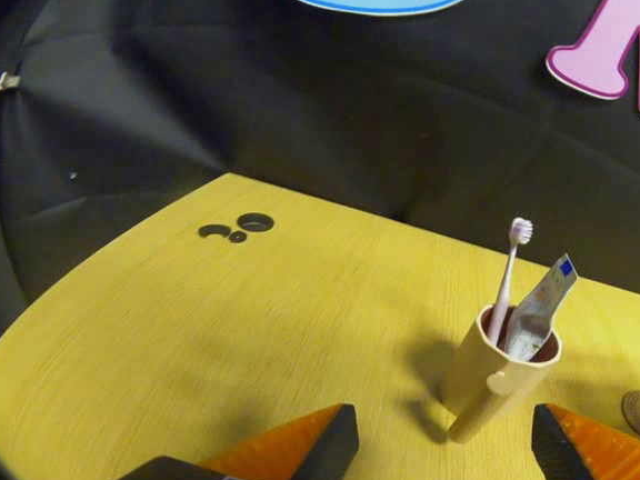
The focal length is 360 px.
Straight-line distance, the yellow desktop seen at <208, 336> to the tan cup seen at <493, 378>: 9.4 in.
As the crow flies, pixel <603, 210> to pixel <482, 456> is 16.8 in.
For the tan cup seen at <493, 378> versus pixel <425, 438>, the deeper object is pixel <425, 438>.
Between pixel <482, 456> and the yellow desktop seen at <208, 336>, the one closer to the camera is pixel <482, 456>.
